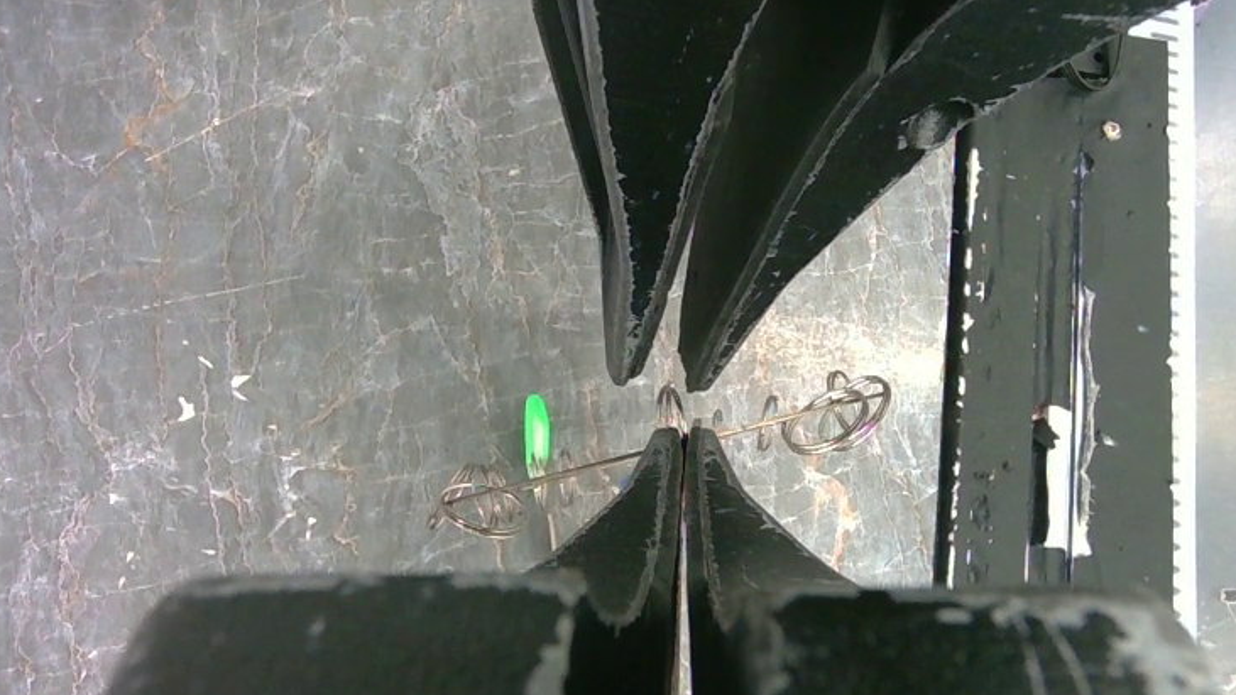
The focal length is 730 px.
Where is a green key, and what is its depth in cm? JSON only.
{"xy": [536, 433], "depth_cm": 33.9}
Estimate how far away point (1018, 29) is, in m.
0.074
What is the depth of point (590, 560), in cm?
8.3
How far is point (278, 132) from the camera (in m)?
0.351
